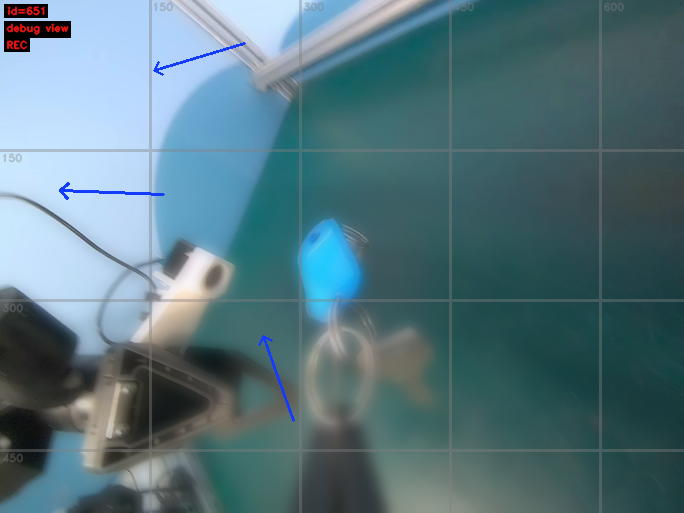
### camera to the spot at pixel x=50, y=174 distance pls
55.4 cm

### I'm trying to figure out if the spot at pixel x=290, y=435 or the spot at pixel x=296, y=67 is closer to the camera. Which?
The spot at pixel x=290, y=435

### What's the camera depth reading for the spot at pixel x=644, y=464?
20.9 cm

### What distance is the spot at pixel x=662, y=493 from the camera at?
20.1 cm

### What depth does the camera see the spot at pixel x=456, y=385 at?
29.6 cm

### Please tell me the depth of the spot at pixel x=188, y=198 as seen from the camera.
69.8 cm

